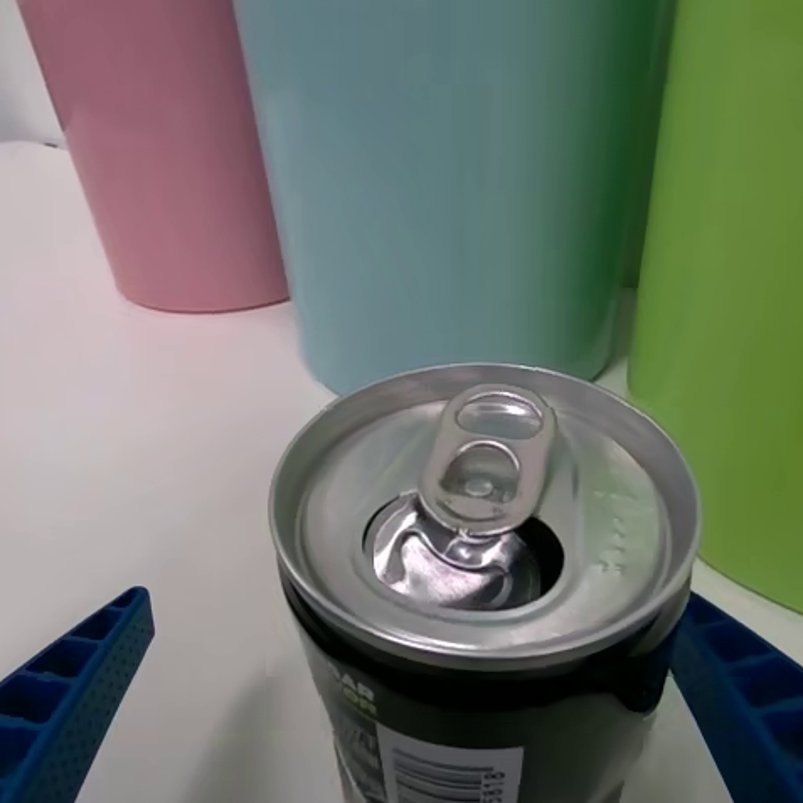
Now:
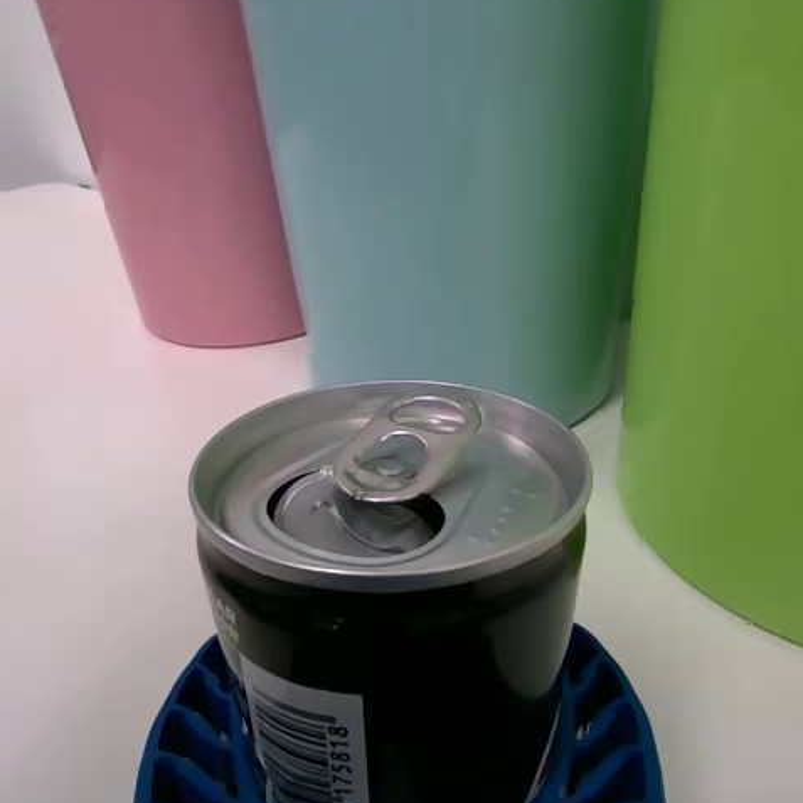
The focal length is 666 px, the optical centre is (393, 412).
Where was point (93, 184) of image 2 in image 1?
[61, 143]
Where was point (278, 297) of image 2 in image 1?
[261, 261]
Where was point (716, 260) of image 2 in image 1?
[745, 218]
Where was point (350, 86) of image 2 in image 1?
[348, 27]
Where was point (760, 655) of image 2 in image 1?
[771, 631]
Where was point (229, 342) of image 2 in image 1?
[210, 308]
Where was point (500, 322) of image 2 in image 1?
[502, 287]
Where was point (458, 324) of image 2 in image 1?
[458, 288]
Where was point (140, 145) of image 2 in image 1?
[113, 95]
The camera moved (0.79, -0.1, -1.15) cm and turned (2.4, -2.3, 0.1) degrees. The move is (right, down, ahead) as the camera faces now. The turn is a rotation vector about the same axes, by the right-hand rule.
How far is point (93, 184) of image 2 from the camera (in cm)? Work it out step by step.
In image 1: (61, 143)
Lens distortion: small
Without the rotation = (61, 143) rotated by (-2.4, 2.3, -0.1) degrees = (98, 180)
Parallax in x = 98 - 93 = 5 px, too small to triangulate
Estimated depth ≈ 73.7 cm
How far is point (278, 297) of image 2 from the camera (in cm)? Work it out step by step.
In image 1: (261, 261)
Lens distortion: small
Without the rotation = (261, 261) rotated by (-2.4, 2.3, -0.1) degrees = (289, 291)
Parallax in x = 289 - 278 = 11 px
Pixels from centre = 289 - 393 = -104 px
Depth = (focal length × move right - pixels from centre × move ahead) / parallax = (666 × 0.79 - (-104) × (-1.15)) / 11 = (526.14 - 119.6) / 11 = 406.54 / 11 = 37.0 cm
